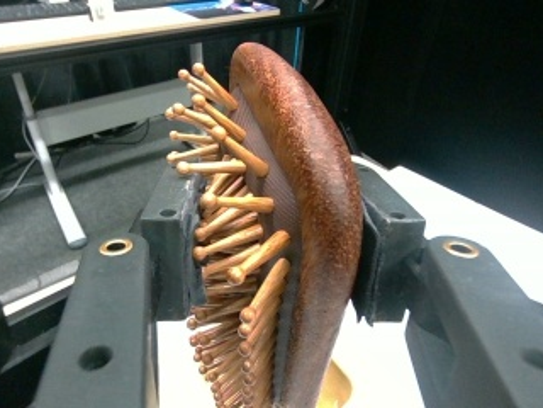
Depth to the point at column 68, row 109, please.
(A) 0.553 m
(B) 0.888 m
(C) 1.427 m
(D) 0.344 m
(C)
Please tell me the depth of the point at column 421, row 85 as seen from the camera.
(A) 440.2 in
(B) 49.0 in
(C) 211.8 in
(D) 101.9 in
(B)
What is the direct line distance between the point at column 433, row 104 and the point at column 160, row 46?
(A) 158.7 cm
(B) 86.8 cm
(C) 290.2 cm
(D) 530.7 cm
(B)
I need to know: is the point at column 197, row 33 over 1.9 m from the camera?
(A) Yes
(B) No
(B)
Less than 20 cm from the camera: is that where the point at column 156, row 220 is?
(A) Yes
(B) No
(A)
